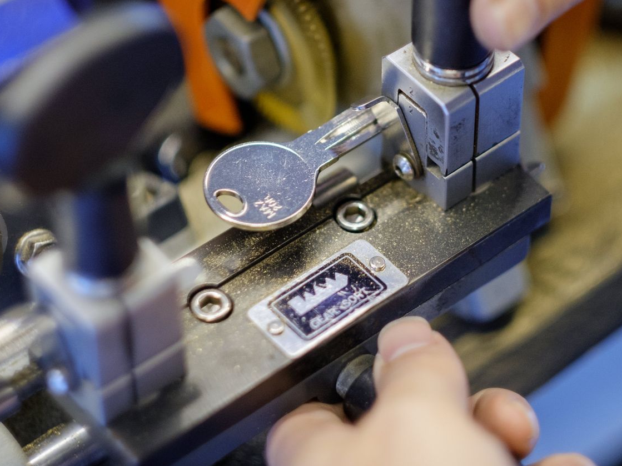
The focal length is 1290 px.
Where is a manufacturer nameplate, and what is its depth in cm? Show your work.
Position in the image: (326, 296)
Edge pixels: (263, 331), (390, 261)
Size in the image = sqrt((390 - 263)**2 + (331 - 261)**2) = 145 px
Physical size ~ 3.0 cm
Distance from the camera = focal length * physical size / size in the image = 1290 * 3.0 / 145 = 26.7 cm
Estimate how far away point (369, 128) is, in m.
0.277
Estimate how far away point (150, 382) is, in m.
0.244
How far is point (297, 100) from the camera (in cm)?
35.9
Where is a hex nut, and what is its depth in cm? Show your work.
Position in the image: (242, 52)
Edge pixels: (216, 10), (265, 89)
Size in the image = sqrt((265 - 216)**2 + (89 - 10)**2) = 93 px
Physical size ~ 2.5 cm
Distance from the camera = focal length * physical size / size in the image = 1290 * 2.5 / 93 = 34.7 cm
